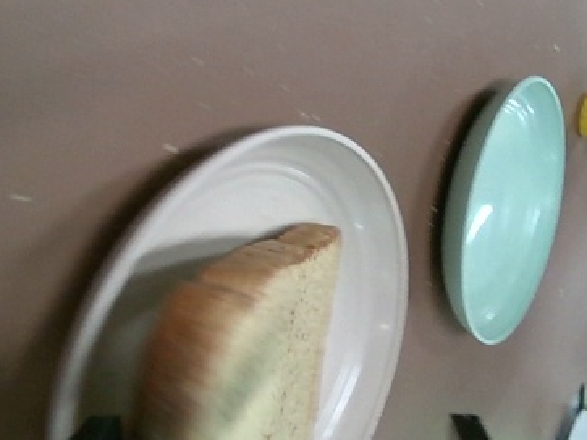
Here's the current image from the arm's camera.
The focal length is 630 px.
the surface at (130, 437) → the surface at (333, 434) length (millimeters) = 162
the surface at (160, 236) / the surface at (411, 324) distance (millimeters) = 233
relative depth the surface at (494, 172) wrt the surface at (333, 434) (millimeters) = 126
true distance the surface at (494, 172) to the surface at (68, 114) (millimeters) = 335
